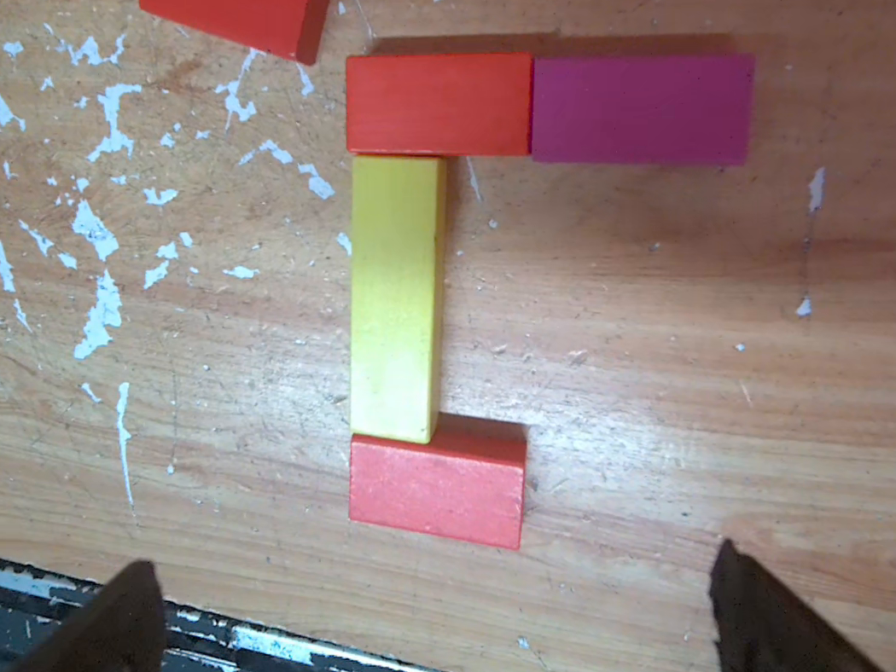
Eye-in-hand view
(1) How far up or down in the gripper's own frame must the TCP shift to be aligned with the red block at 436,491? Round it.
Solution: Down: 6 cm
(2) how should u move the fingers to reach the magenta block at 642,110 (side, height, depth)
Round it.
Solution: Right: 6 cm, up: 5 cm, forward: 10 cm
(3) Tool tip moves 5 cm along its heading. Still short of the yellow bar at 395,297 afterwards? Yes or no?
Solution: Yes
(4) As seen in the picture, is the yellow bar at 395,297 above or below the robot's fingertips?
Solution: Above
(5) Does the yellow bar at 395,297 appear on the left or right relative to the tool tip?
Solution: Left
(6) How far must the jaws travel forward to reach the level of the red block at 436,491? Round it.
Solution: Approximately 8 cm
